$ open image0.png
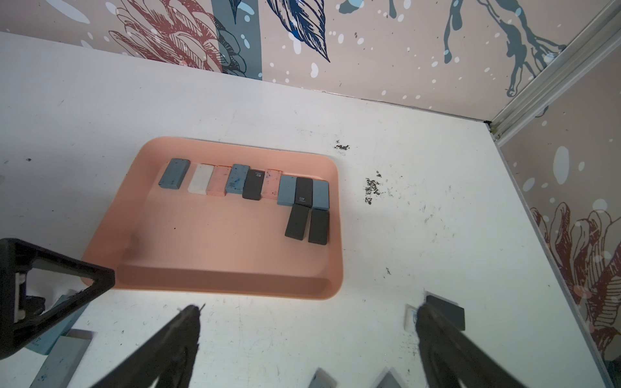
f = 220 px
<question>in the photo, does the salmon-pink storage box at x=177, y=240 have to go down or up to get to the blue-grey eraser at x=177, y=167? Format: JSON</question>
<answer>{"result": "up"}</answer>
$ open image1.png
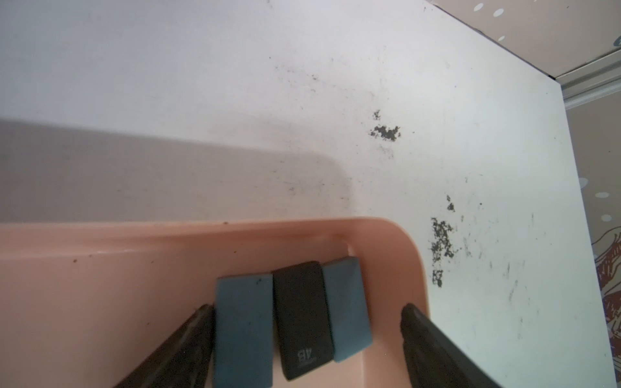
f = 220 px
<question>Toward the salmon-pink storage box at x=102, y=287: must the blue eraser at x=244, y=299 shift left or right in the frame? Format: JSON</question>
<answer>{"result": "left"}</answer>
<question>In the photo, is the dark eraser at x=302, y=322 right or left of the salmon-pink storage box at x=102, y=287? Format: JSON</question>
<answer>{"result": "right"}</answer>
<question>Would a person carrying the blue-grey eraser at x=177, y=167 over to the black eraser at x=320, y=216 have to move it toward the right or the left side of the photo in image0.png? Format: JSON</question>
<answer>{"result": "right"}</answer>
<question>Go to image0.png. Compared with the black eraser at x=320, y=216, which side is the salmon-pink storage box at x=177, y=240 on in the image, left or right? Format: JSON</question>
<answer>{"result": "left"}</answer>
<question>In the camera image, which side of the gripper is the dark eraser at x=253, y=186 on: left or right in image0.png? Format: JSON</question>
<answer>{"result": "left"}</answer>
